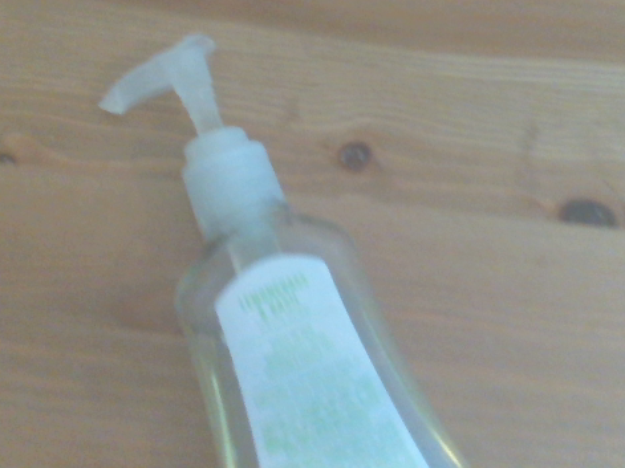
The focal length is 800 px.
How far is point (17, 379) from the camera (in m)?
0.229
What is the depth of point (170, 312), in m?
0.237
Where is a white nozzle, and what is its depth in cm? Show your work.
Location: (179, 69)
Edge pixels: (108, 93), (211, 82)
Size in pixels = √((211 - 108)² + (93 - 82)²) = 104 px
Physical size ≈ 3.2 cm
Distance = focal length · physical size / size in pixels = 800 · 3.2 / 104 = 24.6 cm
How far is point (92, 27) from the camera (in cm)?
26.1
